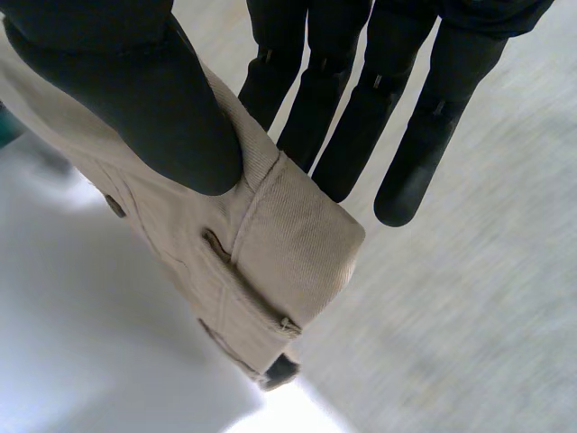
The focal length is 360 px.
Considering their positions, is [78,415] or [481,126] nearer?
[78,415]

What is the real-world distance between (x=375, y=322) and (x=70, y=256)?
0.437 metres

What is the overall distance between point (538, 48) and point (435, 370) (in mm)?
518

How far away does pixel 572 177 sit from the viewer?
51.7 cm

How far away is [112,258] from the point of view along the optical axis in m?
0.473

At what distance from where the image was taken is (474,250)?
21.18 inches

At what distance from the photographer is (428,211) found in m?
0.559

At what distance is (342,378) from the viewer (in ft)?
1.833

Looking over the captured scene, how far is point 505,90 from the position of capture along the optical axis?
55.3 cm

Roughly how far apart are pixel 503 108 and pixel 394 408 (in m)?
0.493

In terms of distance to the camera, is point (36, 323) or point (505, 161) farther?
point (505, 161)

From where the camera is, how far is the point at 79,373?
0.350 m

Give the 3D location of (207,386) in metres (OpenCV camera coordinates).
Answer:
(-0.094, 0.209, 0.428)

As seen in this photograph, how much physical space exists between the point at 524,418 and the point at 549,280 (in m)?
0.197

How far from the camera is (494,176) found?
0.546m

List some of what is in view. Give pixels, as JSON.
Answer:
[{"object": "waistband", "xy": [297, 244]}]

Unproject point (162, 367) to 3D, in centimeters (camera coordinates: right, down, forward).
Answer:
(-14.2, 17.8, 40.8)
